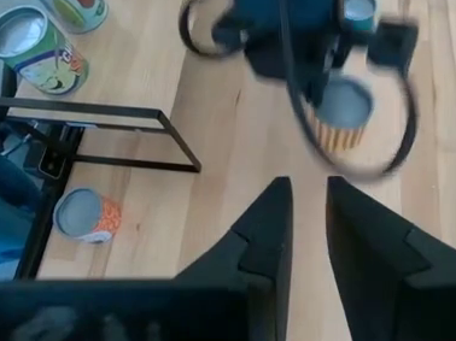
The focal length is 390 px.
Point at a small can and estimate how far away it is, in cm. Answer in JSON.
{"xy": [88, 215], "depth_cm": 48.9}
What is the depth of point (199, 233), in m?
0.52
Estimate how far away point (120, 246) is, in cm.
52.1
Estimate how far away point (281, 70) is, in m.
0.31
